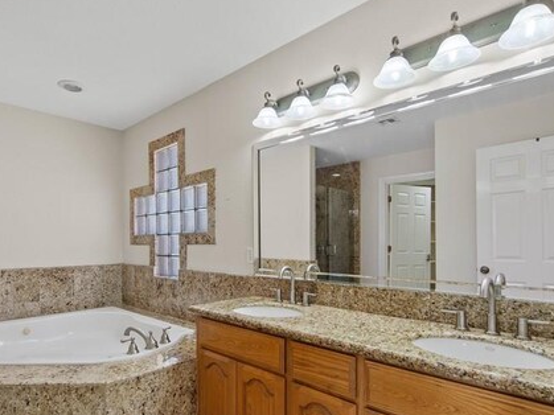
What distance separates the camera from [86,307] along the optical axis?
11.3 ft

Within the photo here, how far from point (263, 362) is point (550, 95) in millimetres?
1638

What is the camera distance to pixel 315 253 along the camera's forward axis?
2237 mm

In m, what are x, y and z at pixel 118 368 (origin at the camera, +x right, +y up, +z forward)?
(-0.91, -0.91, 1.88)

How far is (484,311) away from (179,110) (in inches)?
110

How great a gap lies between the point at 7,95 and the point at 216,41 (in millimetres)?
2024

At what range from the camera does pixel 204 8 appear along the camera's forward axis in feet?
6.52

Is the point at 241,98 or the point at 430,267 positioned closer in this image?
the point at 430,267

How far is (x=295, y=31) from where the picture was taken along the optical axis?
2.26 metres

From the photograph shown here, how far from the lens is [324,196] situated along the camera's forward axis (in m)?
2.23

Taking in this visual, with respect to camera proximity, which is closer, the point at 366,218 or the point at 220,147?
the point at 366,218

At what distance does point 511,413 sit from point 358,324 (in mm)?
695

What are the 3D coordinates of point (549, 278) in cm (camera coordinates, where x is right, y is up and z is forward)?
(104, -28, 145)

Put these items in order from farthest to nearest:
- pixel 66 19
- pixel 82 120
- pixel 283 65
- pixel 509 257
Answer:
pixel 82 120 > pixel 283 65 > pixel 66 19 > pixel 509 257

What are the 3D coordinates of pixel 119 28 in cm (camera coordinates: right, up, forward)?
(-95, 106, 211)

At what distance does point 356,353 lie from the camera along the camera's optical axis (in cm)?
138

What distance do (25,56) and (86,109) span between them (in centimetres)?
99

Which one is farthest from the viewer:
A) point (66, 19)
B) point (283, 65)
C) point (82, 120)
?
point (82, 120)

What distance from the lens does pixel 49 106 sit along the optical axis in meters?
3.20

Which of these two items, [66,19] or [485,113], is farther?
[66,19]

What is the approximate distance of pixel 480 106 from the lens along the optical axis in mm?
1668

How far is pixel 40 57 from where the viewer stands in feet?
7.72

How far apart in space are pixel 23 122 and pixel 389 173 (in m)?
3.28
